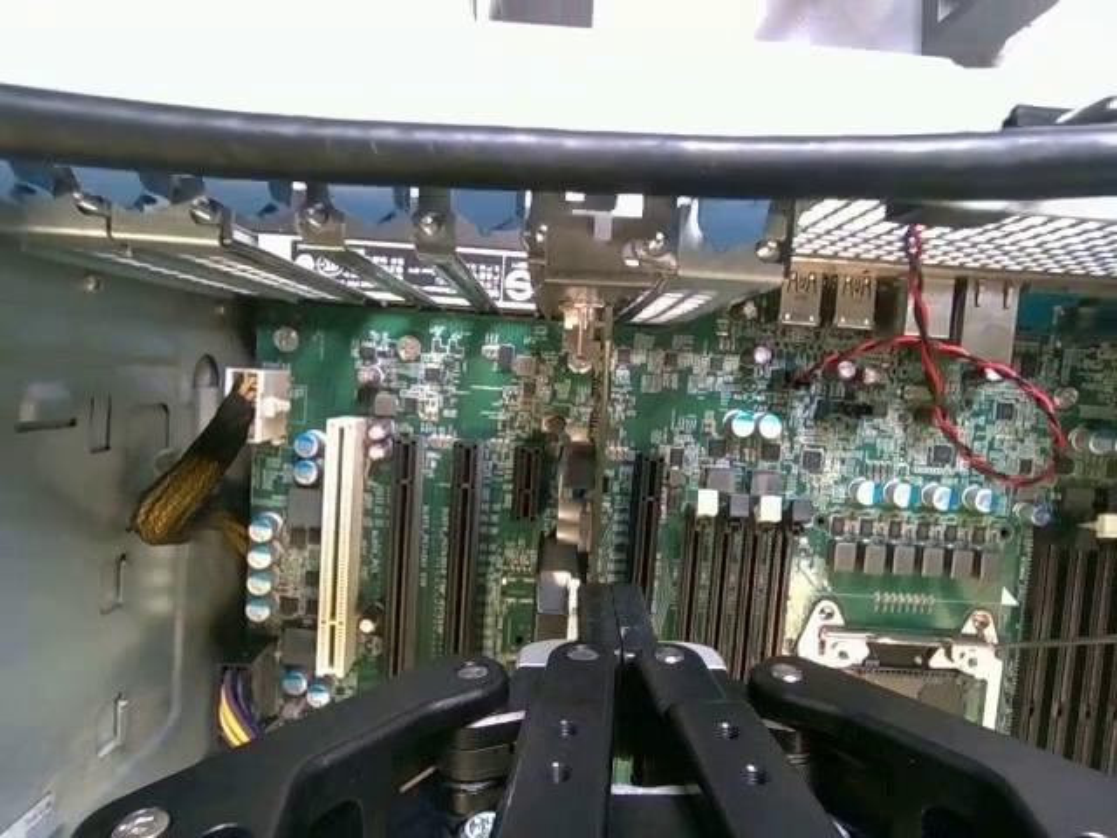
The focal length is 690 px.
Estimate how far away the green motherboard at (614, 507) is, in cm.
24.2
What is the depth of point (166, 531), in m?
0.172
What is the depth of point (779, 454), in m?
0.237
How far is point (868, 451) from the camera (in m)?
0.238
